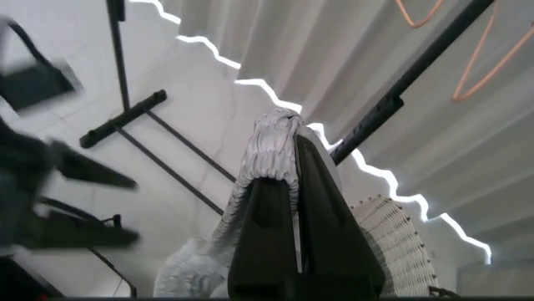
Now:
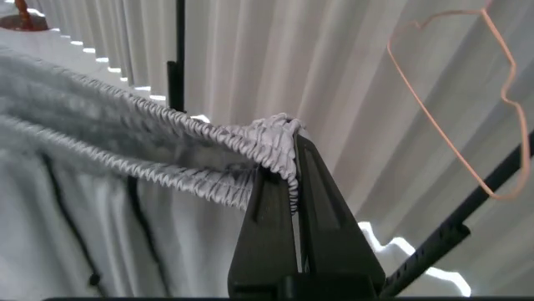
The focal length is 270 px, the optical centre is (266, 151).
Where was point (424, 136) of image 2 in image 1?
[386, 35]
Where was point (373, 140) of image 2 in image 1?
[336, 36]
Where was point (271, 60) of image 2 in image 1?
out of view
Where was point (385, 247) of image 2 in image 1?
[333, 147]
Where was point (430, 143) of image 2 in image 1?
[391, 43]
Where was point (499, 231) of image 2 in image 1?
[432, 132]
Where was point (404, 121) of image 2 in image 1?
[370, 16]
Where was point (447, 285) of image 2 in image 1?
[380, 179]
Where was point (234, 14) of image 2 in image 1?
out of view
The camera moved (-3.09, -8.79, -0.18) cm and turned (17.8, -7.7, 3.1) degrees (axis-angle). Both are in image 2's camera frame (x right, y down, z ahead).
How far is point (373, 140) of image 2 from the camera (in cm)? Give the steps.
Same point in image 1: (336, 36)
Lens distortion: small
Corrected for the turn = (336, 36) rotated by (-17.8, 7.7, -3.1) degrees = (365, 119)
Parallax in y = 119 - 140 = -21 px
Pixels from centre = 119 - 151 = -32 px
Depth = (focal length * move down - pixels from centre * move ahead) / parallax = (270 * (-8.79) - (-32) * (-0.18)) / (-21) = (-2373.3 - 5.76) / (-21) = -2379.06 / (-21) = 113.3 cm
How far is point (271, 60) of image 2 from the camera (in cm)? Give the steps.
Same point in image 1: out of view, so can't triangulate
Depth by eye: about 127.7 cm
